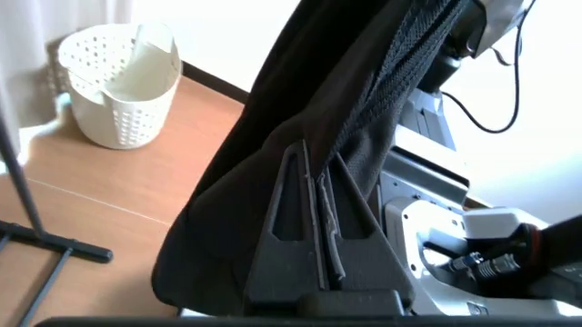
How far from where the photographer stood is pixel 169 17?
4.193ft

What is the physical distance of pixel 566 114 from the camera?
57.39 inches

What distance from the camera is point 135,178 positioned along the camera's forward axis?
112.7cm

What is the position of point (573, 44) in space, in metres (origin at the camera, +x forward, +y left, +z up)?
(1.220, -1.190, 0.498)

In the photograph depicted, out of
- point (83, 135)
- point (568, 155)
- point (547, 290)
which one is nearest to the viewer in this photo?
point (547, 290)

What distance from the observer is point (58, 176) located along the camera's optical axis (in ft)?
3.325

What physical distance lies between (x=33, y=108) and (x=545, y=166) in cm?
245.8

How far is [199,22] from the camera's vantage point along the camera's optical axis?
128.3 centimetres

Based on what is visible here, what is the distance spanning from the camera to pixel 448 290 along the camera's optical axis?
315mm

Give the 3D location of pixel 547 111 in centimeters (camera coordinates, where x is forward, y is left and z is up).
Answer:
(145.6, -129.9, 26.5)

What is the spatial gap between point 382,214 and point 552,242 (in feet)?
0.530

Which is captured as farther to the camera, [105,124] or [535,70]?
[535,70]

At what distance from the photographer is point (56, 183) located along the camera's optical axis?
99.8cm

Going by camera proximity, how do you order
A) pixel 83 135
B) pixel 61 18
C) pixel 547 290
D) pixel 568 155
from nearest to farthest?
pixel 547 290, pixel 61 18, pixel 83 135, pixel 568 155

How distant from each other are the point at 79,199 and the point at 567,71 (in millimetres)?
2055

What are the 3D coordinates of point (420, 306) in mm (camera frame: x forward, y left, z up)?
(299, -135, -146)

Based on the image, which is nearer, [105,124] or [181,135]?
[105,124]

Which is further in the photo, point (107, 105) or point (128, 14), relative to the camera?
point (128, 14)

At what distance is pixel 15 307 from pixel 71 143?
1.840 ft

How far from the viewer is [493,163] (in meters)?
1.763

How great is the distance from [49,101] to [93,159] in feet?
0.777

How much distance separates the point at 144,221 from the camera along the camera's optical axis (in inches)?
41.45
